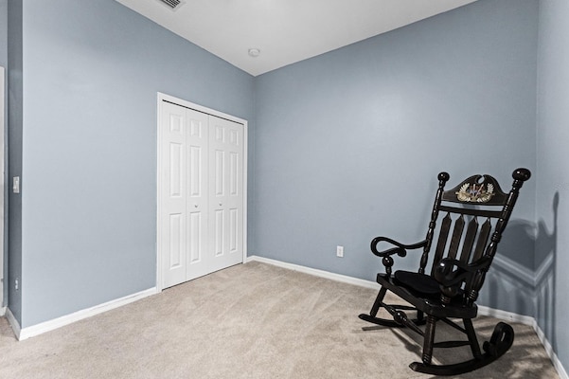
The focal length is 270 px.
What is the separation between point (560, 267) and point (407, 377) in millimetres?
1154

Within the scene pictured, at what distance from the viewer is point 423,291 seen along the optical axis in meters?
1.68

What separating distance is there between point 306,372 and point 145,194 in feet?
6.76

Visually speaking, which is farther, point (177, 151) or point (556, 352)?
point (177, 151)

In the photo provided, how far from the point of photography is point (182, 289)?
277cm

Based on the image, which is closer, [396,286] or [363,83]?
[396,286]

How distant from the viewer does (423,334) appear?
160cm

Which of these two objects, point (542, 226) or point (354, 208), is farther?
point (354, 208)

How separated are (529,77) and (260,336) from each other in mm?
2859

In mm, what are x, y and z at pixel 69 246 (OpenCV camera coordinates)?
(-1668, 444, 2089)

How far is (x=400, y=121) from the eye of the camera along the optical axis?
269 centimetres

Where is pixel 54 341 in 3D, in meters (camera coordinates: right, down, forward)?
(-1.58, 1.04, 1.85)

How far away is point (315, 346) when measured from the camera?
1.81 metres

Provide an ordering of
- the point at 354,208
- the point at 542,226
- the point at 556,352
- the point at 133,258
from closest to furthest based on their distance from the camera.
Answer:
the point at 556,352 → the point at 542,226 → the point at 133,258 → the point at 354,208

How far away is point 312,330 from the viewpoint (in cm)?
201

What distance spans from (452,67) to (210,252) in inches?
125

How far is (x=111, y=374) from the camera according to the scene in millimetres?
1532

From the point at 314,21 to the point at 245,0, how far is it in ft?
2.28

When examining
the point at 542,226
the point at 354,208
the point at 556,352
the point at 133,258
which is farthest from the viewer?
the point at 354,208

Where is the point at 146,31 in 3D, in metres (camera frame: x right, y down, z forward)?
(-1.33, -1.52, 2.57)

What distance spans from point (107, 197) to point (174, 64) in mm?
1516

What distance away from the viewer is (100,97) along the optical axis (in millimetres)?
2259

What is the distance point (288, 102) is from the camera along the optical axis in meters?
3.51
